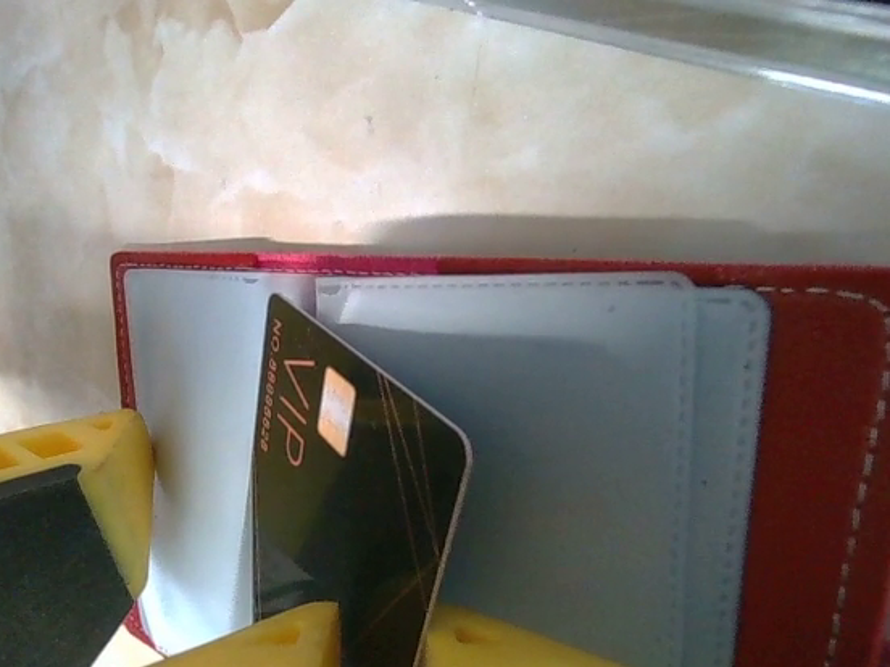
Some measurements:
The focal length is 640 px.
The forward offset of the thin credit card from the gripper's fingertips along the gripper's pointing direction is 0.3 inches.
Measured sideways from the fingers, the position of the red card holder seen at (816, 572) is 1.9 inches to the right.
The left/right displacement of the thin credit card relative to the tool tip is 0.1 inches to the left.
